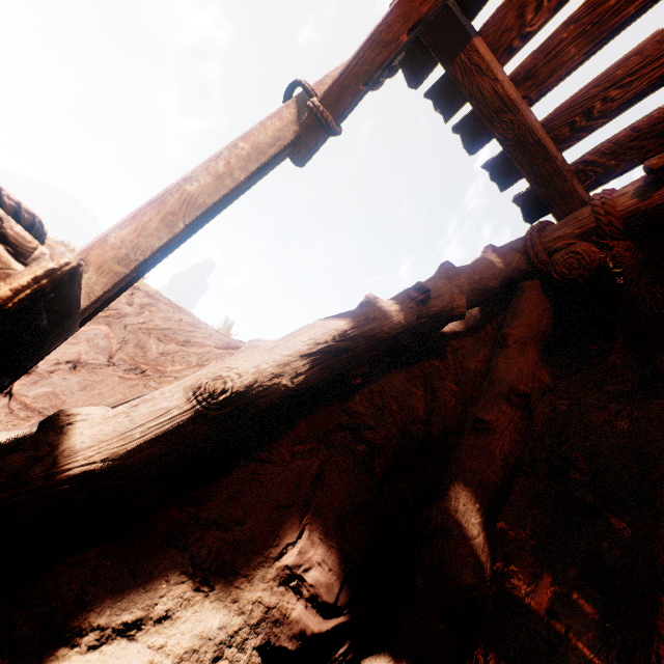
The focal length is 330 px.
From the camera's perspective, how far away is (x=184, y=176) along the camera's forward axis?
191cm

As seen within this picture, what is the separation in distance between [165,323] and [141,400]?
302 cm

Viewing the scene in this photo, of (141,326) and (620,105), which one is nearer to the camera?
(620,105)

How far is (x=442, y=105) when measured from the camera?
3.11 m

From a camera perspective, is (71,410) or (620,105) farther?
(620,105)

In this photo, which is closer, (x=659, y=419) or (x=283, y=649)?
(x=283, y=649)

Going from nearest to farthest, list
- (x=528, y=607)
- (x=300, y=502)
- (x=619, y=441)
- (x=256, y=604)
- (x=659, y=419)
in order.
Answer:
(x=256, y=604)
(x=300, y=502)
(x=528, y=607)
(x=659, y=419)
(x=619, y=441)

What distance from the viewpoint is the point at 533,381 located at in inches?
97.5

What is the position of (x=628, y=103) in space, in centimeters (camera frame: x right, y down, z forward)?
(220, -170, 246)

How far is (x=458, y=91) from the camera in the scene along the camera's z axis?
297 cm

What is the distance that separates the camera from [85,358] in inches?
117

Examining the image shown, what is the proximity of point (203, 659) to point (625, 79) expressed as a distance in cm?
414

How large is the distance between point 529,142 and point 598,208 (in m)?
0.79

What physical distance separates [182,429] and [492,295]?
2.64 m

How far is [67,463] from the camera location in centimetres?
119

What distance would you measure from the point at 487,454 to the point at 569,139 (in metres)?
2.68

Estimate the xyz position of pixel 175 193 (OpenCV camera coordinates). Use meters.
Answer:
(-0.88, -0.78, 1.87)

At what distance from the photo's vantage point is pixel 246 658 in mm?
1307

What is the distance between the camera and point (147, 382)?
318cm

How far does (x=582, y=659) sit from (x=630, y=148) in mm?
4411

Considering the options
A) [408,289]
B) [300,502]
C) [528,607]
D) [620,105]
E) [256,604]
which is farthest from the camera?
[528,607]

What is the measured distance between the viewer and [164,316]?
4246 mm

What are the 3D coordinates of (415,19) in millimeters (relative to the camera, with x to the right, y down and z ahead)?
(510, -1912, 2029)
